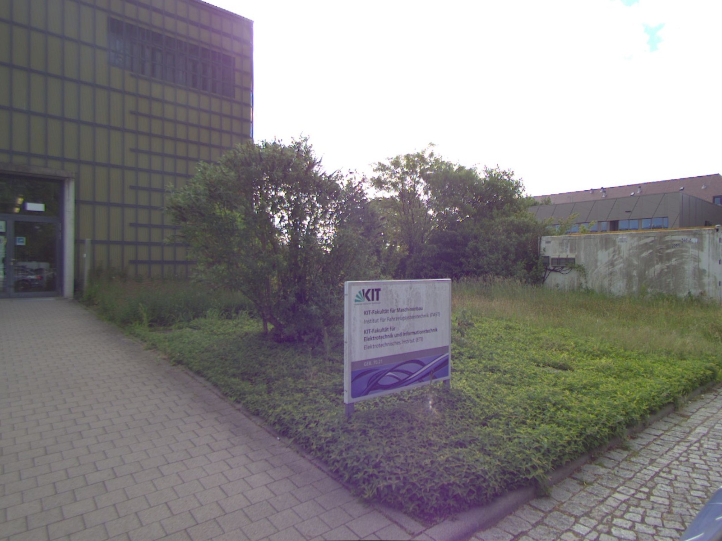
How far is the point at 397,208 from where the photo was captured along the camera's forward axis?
2300 cm

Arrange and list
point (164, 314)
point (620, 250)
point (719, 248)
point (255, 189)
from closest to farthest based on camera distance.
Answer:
point (255, 189) → point (164, 314) → point (719, 248) → point (620, 250)

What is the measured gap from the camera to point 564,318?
378 inches

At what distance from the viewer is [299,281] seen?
22.7 feet

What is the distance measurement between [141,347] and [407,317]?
14.8 ft

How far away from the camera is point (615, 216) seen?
187 feet

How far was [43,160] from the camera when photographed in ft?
44.0

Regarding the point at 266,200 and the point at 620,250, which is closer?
the point at 266,200

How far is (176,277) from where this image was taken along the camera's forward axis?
48.8 ft

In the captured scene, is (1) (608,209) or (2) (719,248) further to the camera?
(1) (608,209)

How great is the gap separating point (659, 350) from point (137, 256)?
1462cm

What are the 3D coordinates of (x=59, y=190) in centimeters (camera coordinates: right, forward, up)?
(-904, 1373, 231)

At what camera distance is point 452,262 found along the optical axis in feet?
65.2

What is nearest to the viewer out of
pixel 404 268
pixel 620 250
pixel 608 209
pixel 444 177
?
pixel 620 250

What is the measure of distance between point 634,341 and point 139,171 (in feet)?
48.4

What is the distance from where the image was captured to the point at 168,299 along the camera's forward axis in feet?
29.0

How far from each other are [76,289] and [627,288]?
58.1 feet

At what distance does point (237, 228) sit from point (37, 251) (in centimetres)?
1065

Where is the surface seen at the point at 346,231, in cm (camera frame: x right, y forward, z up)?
(-20, 657, 56)

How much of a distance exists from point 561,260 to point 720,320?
305 inches

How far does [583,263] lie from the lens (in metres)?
16.4

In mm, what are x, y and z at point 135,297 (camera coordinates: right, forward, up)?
(-4169, 8443, -474)

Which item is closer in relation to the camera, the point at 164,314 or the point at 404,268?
the point at 164,314
